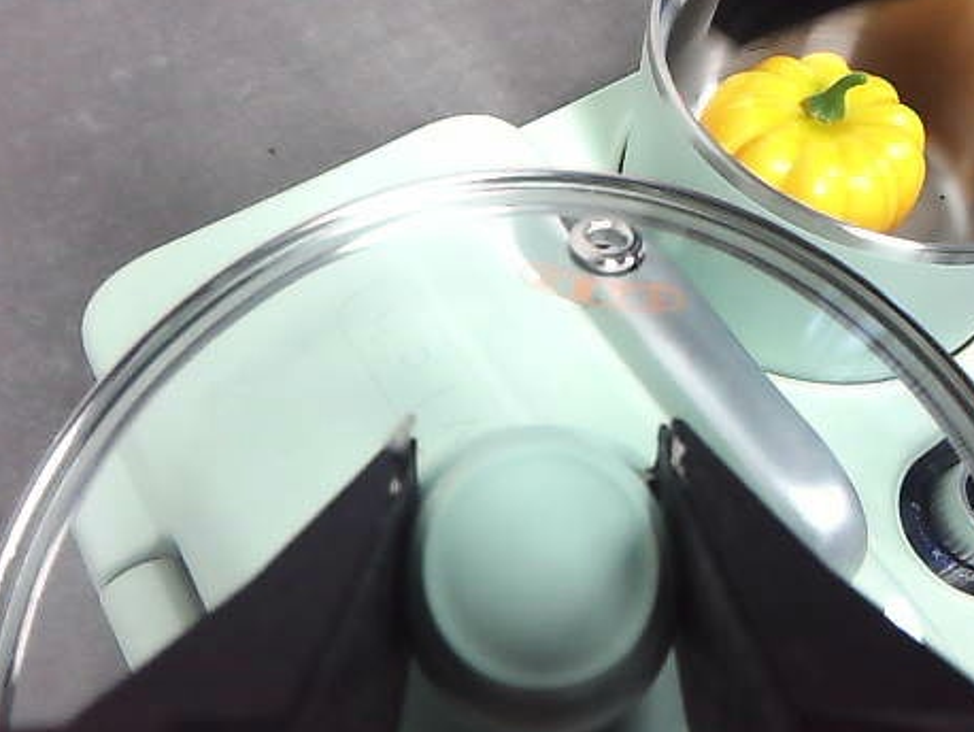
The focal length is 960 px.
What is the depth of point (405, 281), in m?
0.314
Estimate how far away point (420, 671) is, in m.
0.101
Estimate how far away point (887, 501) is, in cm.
31.4
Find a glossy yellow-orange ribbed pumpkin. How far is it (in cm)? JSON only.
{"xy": [819, 139], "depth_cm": 33.6}
